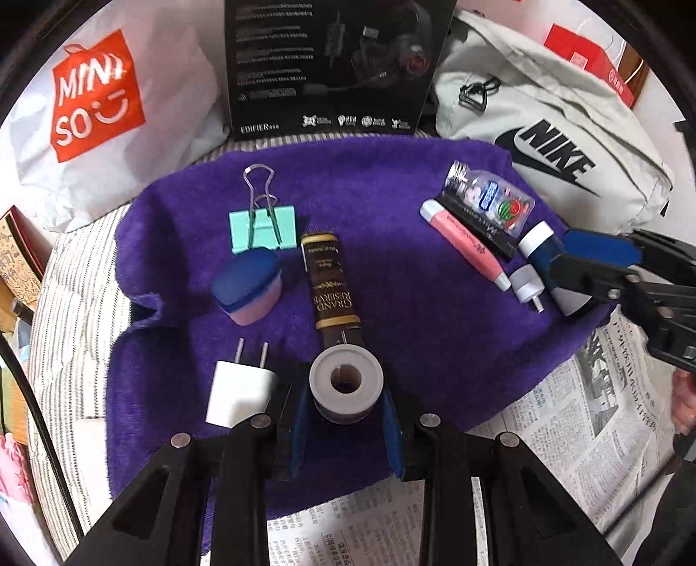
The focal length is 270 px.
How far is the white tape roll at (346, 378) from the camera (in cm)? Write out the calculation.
Physical size ≈ 2.8 cm
Edge pixels: (312, 393), (383, 373)
Size in pixels = √((383 − 312)² + (393 − 373)²) = 74 px
Distance = focal length × physical size / size in pixels = 270 × 2.8 / 74 = 10.2 cm
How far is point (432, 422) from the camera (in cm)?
7.5
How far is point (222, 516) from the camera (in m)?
0.040
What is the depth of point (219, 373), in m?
0.103
